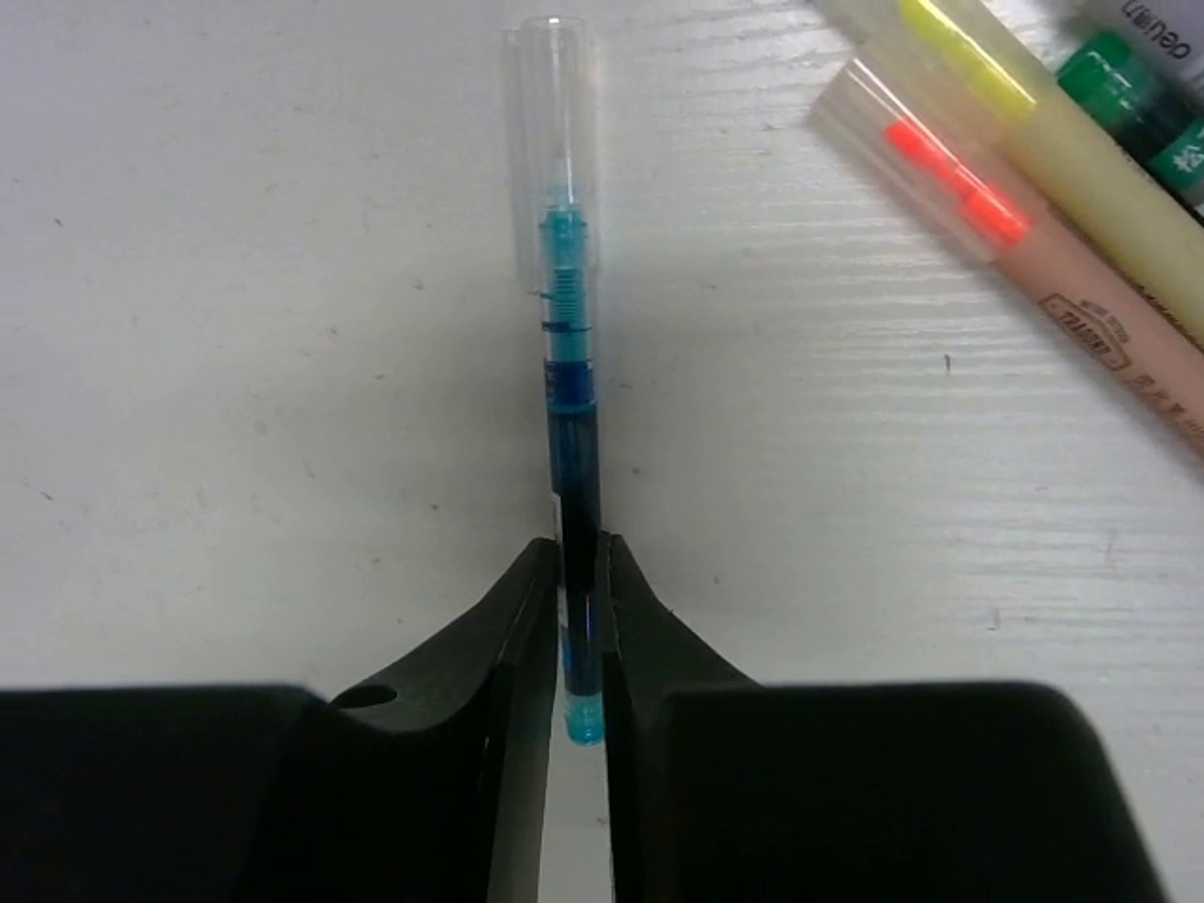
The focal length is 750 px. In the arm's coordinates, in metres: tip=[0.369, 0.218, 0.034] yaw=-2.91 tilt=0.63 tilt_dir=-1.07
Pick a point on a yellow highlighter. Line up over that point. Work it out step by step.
Yellow highlighter: at (1054, 111)
Going straight down, the gripper lands at: (581, 549)
Gap right in the picture ≈ 0.076 m
Gap up in the picture ≈ 0.078 m
Picture right, in the arm's axes = (cos(yaw), sin(yaw)) = (cos(-2.91), sin(-2.91)) = (-0.973, -0.230)
Picture up, in the arm's axes = (-sin(yaw), cos(yaw)) = (0.230, -0.973)
Move = gap right × picture right + gap up × picture up = 0.076 × (-0.973, -0.230) + 0.078 × (0.230, -0.973) = (-0.056, -0.093) m
Goal = tip + move = (0.369, 0.218) + (-0.056, -0.093) = (0.313, 0.125) m
Distance to move = √((-0.056)² + (-0.093)²) = 0.109 m
Lined up before moving (within 0.02 m)? 0.109 ≥ 0.02, so no
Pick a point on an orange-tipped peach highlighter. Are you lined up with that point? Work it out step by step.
Orange-tipped peach highlighter: at (1016, 237)
Going straight down, the gripper lands at: (581, 549)
Gap right in the picture ≈ 0.074 m
Gap up in the picture ≈ 0.060 m
Picture right, in the arm's axes = (cos(yaw), sin(yaw)) = (cos(-2.91), sin(-2.91)) = (-0.973, -0.230)
Picture up, in the arm's axes = (-sin(yaw), cos(yaw)) = (0.230, -0.973)
Move = gap right × picture right + gap up × picture up = 0.074 × (-0.973, -0.230) + 0.060 × (0.230, -0.973) = (-0.058, -0.075) m
Goal = tip + move = (0.369, 0.218) + (-0.058, -0.075) = (0.311, 0.143) m
Distance to move = √((-0.058)² + (-0.075)²) = 0.095 m
Lined up (within 0.02 m)? 0.095 ≥ 0.02, so no
